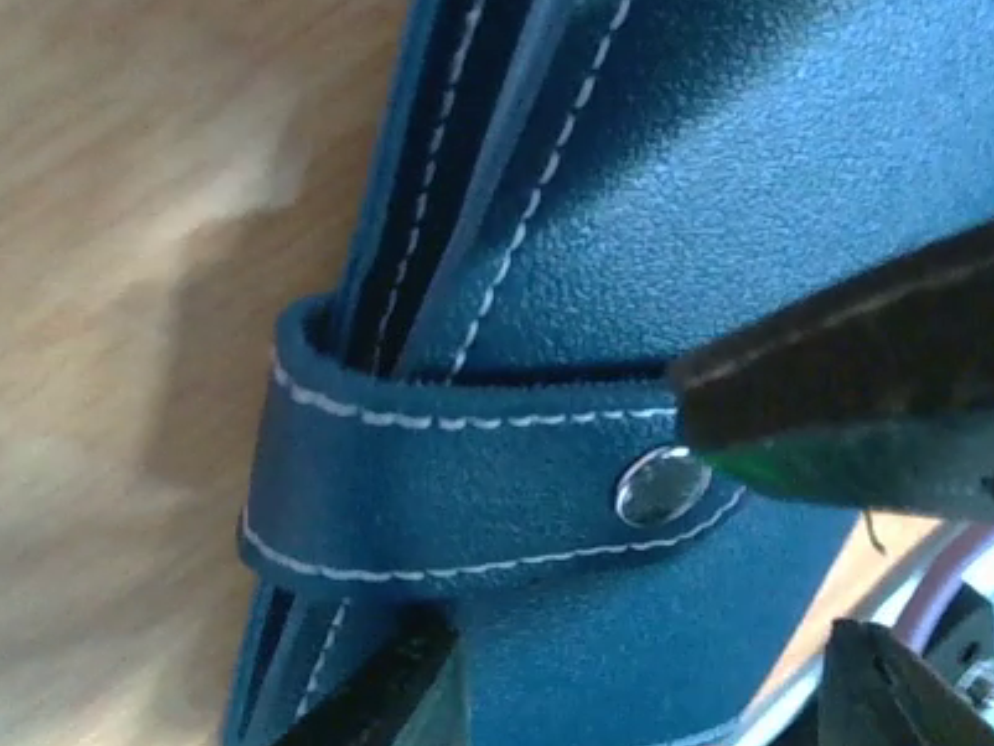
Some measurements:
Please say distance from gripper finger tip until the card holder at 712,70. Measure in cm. Approximately 5.8 centimeters.
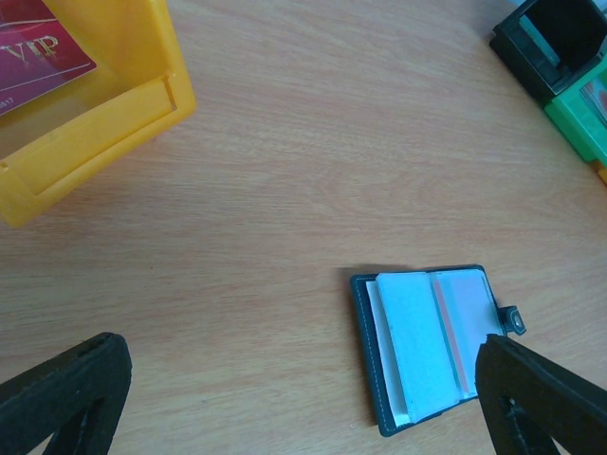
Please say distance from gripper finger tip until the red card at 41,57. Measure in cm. Approximately 23.8 centimeters.
